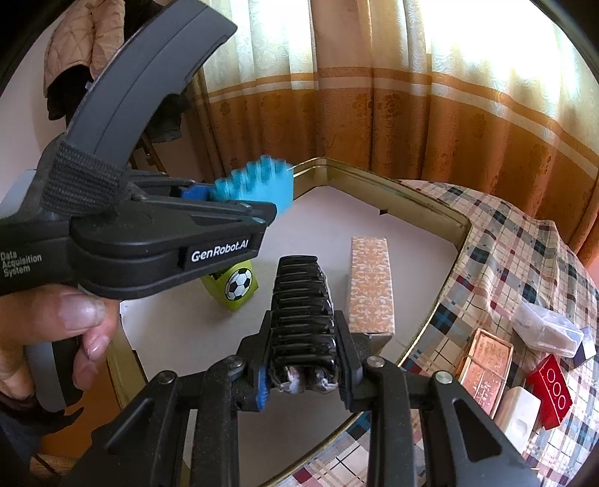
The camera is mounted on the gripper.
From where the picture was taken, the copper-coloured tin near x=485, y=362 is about 114 millimetres away.
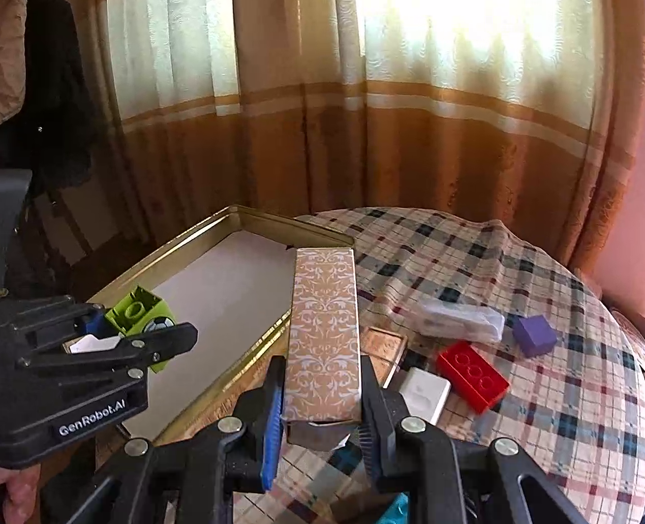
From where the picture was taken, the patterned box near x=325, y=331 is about 108 millimetres away.
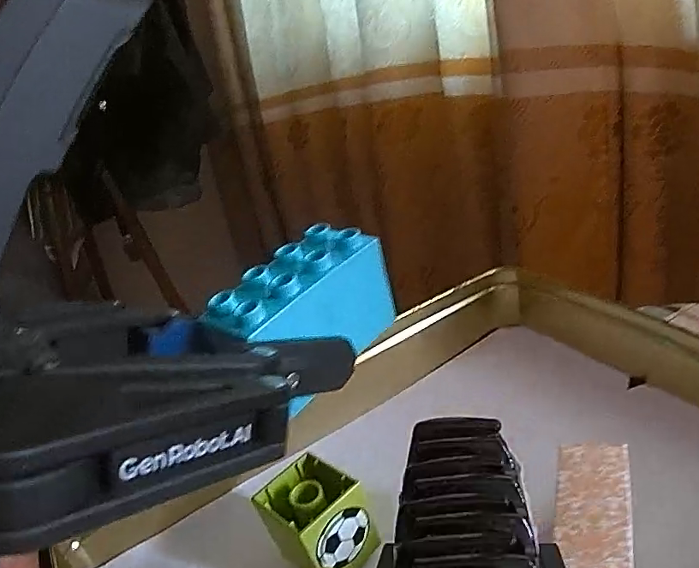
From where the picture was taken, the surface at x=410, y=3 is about 869 millimetres away.
